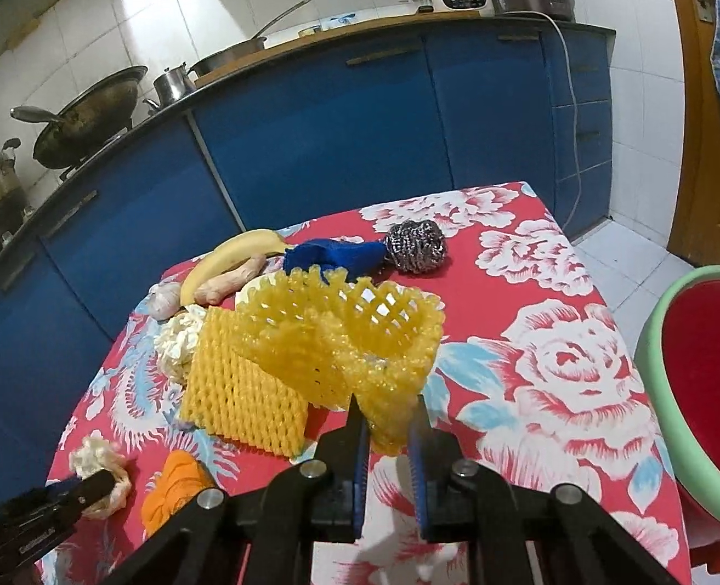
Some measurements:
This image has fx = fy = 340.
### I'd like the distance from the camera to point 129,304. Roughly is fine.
I'd estimate 23 inches.

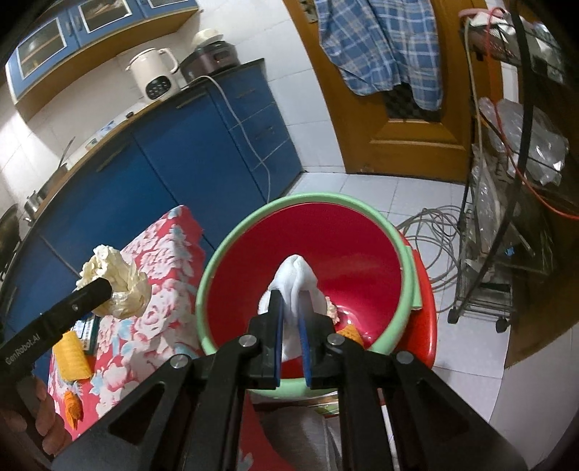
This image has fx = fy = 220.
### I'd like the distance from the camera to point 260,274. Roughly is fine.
I'd estimate 14 inches.

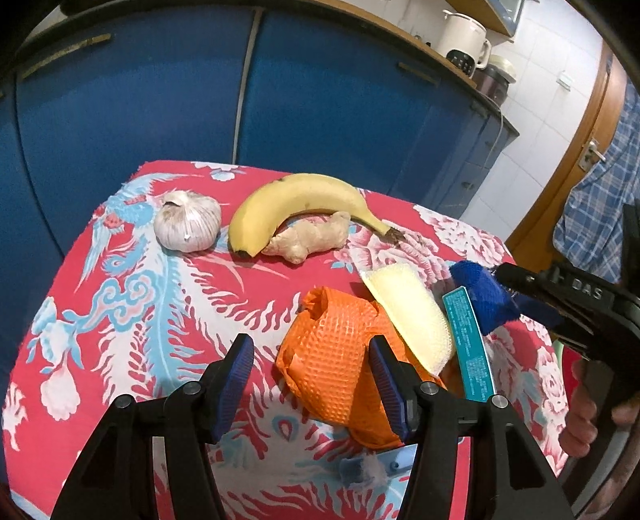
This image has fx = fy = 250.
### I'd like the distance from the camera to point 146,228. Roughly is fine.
I'd estimate 7 inches.

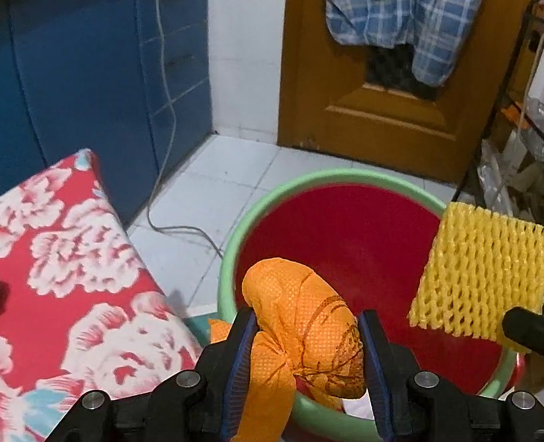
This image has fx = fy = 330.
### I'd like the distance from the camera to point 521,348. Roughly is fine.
I'd estimate 5 inches.

